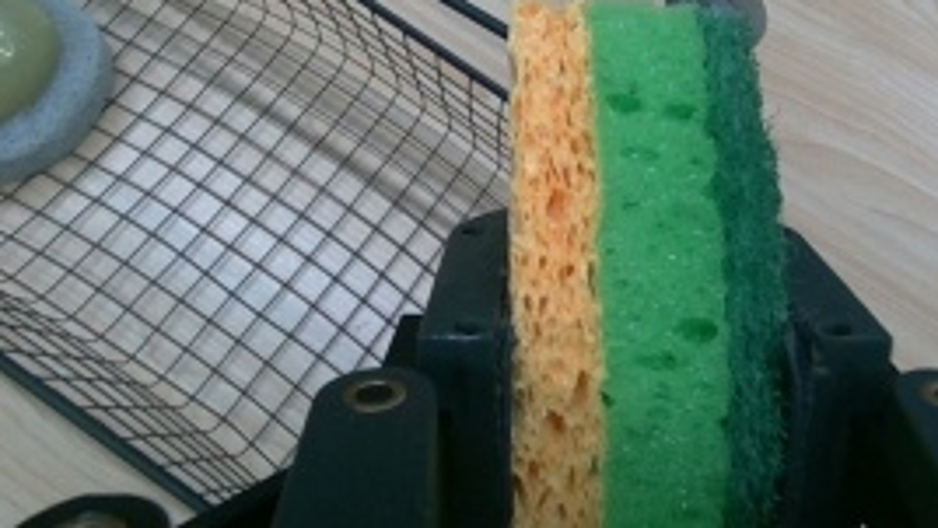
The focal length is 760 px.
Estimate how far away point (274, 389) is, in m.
0.270
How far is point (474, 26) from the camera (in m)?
0.335
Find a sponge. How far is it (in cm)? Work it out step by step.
Location: (649, 243)
Opposite edges: (516, 319), (782, 319)
Size in the image = 782 - 516 = 266 px
Actual size ~ 2.7 cm
Distance from the camera = focal length * actual size / size in the image = 760 * 2.7 / 266 = 7.7 cm
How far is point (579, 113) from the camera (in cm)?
8.1
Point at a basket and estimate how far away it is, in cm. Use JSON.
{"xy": [173, 281], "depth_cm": 27.9}
